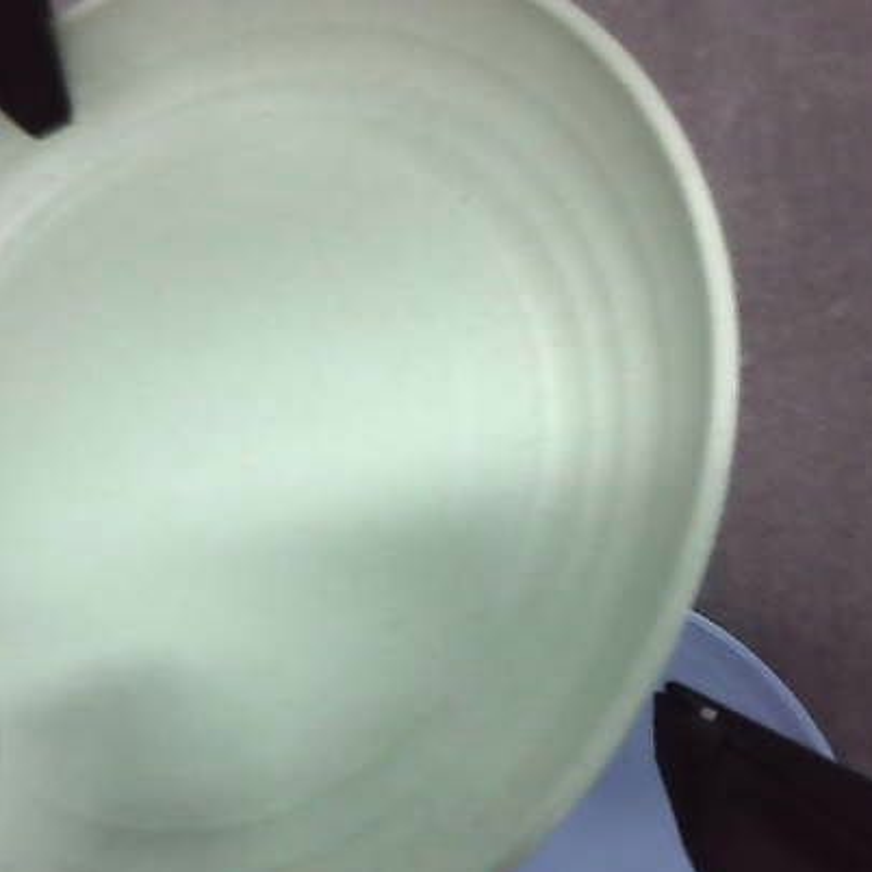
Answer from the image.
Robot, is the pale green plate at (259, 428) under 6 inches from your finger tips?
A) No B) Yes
B

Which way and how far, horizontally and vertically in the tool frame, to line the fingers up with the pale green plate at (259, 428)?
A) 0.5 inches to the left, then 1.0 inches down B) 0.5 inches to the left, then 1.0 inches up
B

